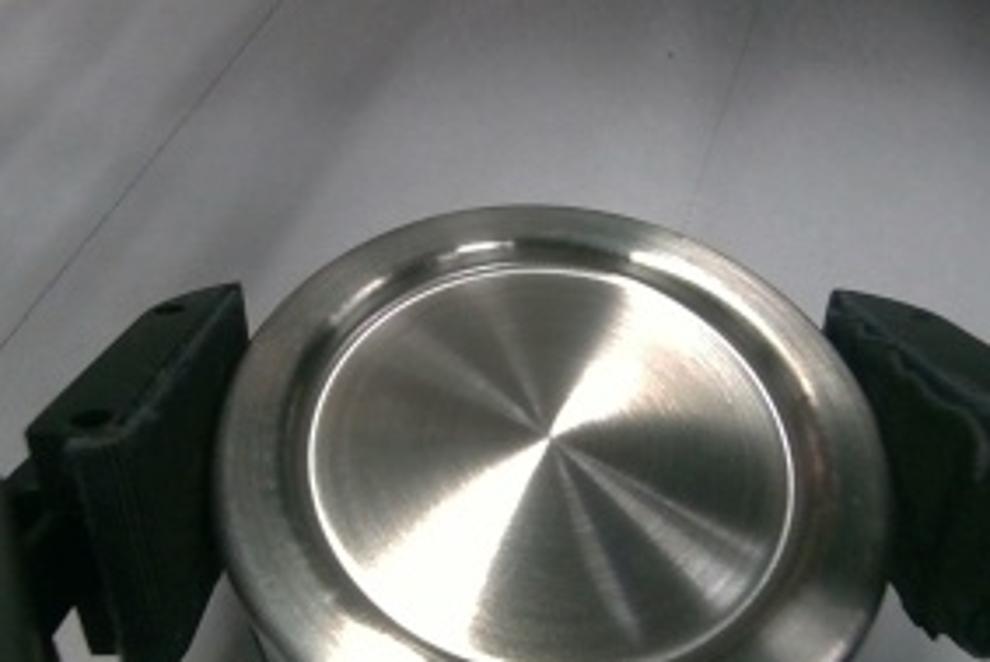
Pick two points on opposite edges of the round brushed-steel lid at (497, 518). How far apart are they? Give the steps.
Actual span ≈ 6.8 cm
Edges: (236, 580), (873, 430)
Span in the image = sqrt((873 - 236)^2 + (580 - 430)^2) = 654 px
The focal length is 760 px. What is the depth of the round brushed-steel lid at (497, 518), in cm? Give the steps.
Depth = focal length * actual span / span in the image = 760 * 6.8 / 654 = 7.9 cm
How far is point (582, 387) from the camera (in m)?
0.084
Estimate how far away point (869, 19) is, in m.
0.165
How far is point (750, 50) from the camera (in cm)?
15.8
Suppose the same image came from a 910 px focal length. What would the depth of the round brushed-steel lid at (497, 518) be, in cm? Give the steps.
Depth = focal length * actual span / span in the image = 910 * 6.8 / 654 = 9.5 cm
